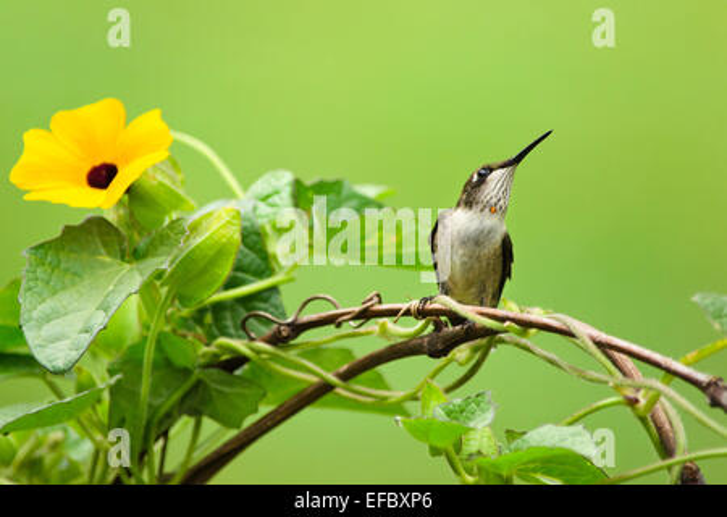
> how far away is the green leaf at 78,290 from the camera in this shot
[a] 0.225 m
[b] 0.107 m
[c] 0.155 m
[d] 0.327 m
[d] 0.327 m
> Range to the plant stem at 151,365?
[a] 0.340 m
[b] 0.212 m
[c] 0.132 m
[a] 0.340 m
